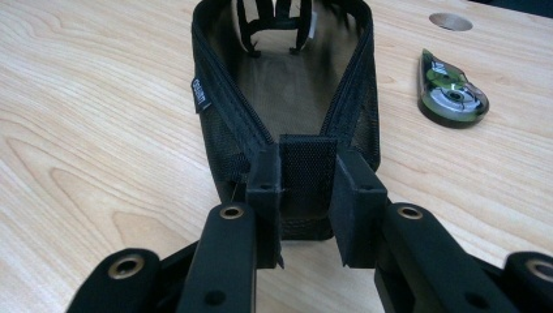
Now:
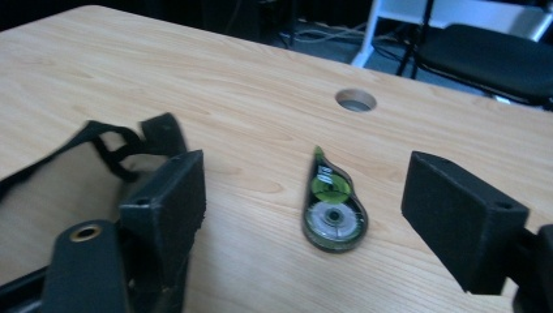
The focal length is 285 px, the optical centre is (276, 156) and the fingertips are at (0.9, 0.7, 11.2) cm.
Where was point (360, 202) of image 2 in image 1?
[478, 88]
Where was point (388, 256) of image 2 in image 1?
[505, 135]
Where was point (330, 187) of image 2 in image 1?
[446, 76]
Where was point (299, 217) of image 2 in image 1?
[414, 101]
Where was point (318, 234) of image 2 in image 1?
[444, 106]
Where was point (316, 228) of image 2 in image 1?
[440, 102]
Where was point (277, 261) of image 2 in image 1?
[401, 129]
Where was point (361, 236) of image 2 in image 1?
[483, 113]
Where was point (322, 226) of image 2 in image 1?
[447, 100]
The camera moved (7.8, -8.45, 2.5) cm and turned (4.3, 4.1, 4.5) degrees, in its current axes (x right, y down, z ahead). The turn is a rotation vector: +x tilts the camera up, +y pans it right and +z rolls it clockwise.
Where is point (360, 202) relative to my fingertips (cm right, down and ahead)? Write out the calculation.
Same point in image 1: (478, 88)
Lens distortion: small
Corrected for the turn = (478, 88) rotated by (-4.3, -4.1, -4.5) degrees = (441, 99)
Shift in y = 99 - 202 = -103 px
Pixels from centre = 99 - 156 = -57 px
Depth = (focal length · move down - pixels from centre · move ahead) / shift = (285 · (-8.45) - (-57) · 2.5) / (-103) = (-2408.25 - (-142.5)) / (-103) = -2265.75 / (-103) = 22.0 cm
Right of the camera = (x - centre x) · depth / focal length = (360 - 276) · 22.0 / 285 = 6.5 cm
Down from the camera = (y - centre y) · depth / focal length = (202 - 156) · 22.0 / 285 = 3.6 cm
From the fingertips = (right, down, depth) - fingertips = (6.5, 3.6, 22.0) - (0.9, 0.7, 11.2) = (5.6, 2.9, 10.8) cm
Would the fingertips close on that exact spot? no
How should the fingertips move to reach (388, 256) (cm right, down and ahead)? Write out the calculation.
Same point in image 1: (505, 135)
Lens distortion: small
Corrected for the turn = (505, 135) rotated by (-4.3, -4.1, -4.5) degrees = (471, 141)
Shift in y = 141 - 256 = -115 px
Pixels from centre = 141 - 156 = -15 px
Depth = (focal length · move down - pixels from centre · move ahead) / shift = (285 · (-8.45) - (-15) · 2.5) / (-115) = (-2408.25 - (-37.5)) / (-115) = -2370.75 / (-115) = 20.6 cm
Right of the camera = (x - centre x) · depth / focal length = (388 - 276) · 20.6 / 285 = 8.1 cm
Down from the camera = (y - centre y) · depth / focal length = (256 - 156) · 20.6 / 285 = 7.2 cm
From the fingertips = (right, down, depth) - fingertips = (8.1, 7.2, 20.6) - (0.9, 0.7, 11.2) = (7.2, 6.5, 9.4) cm
Would the fingertips close on that exact spot? no
